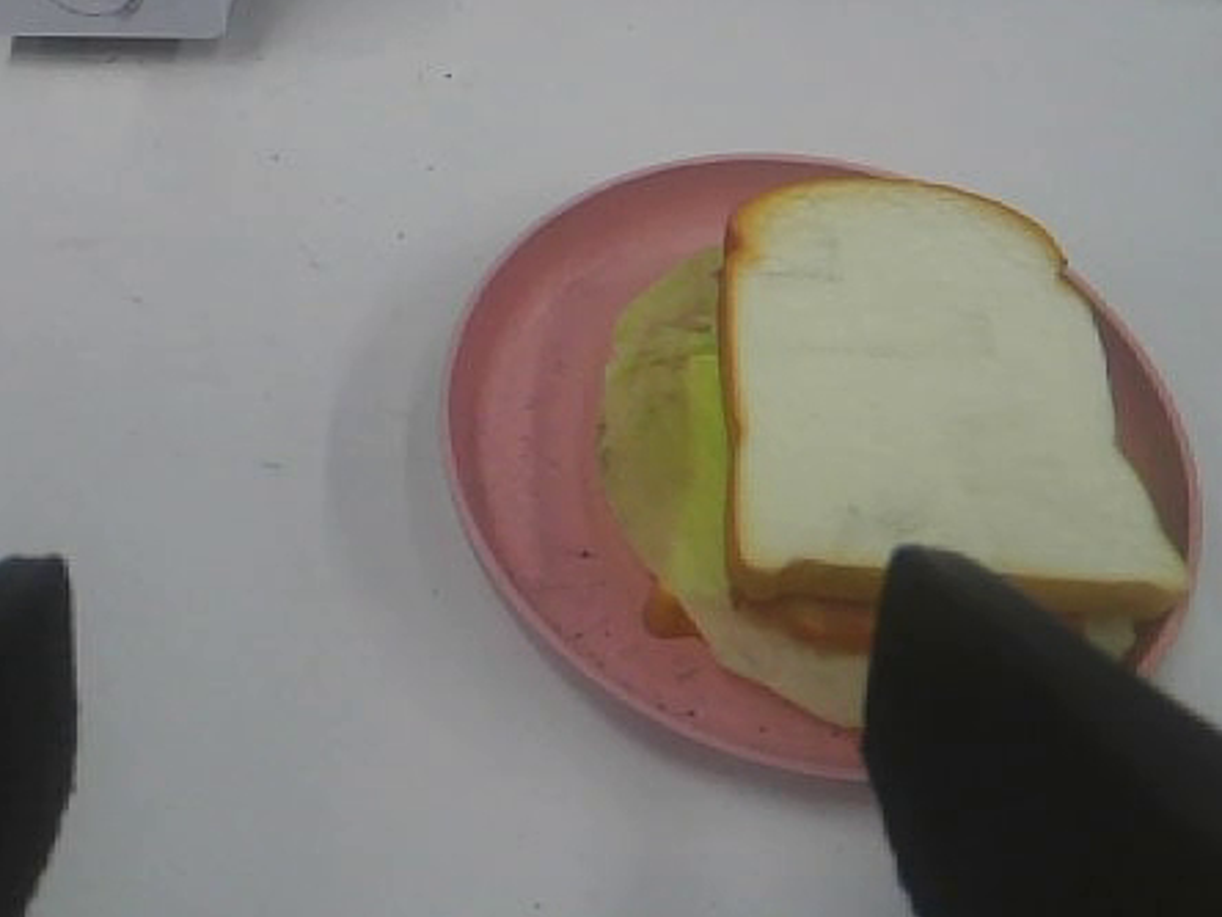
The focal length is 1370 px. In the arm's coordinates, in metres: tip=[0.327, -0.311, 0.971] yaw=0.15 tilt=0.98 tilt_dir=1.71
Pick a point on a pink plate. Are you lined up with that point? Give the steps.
Pink plate: at (532, 345)
Going straight down, the gripper lands: below the picture
Error right in the picture ≈ 0.030 m
Error up in the picture ≈ 0.196 m
Picture right, in the arm's axes = (cos(yaw), sin(yaw)) = (cos(0.15), sin(0.15)) = (0.989, 0.149)
Picture up, in the arm's axes = (-sin(yaw), cos(yaw)) = (-0.149, 0.989)
Move = error right * picture right + error up * picture up = 0.030 * (0.989, 0.149) + 0.196 * (-0.149, 0.989) = (0.000, 0.198) m
Target = tip + move = (0.327, -0.311) + (0.000, 0.198) = (0.327, -0.113) m
Length of the move = sqrt(0.000^2 + 0.198^2) = 0.198 m
Lined up (within 0.02 m)? 0.198 >= 0.02, so no
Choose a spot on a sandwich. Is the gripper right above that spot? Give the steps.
Sandwich: at (873, 375)
Going straight down, the gripper lands: below the picture
Error right in the picture ≈ 0.117 m
Error up in the picture ≈ 0.153 m
Picture right, in the arm's axes = (cos(yaw), sin(yaw)) = (cos(0.15), sin(0.15)) = (0.989, 0.149)
Picture up, in the arm's axes = (-sin(yaw), cos(yaw)) = (-0.149, 0.989)
Move = error right * picture right + error up * picture up = 0.117 * (0.989, 0.149) + 0.153 * (-0.149, 0.989) = (0.093, 0.169) m
Target = tip + move = (0.327, -0.311) + (0.093, 0.169) = (0.420, -0.142) m
Length of the move = sqrt(0.093^2 + 0.169^2) = 0.193 m
Lined up (within 0.02 m)? 0.193 >= 0.02, so no
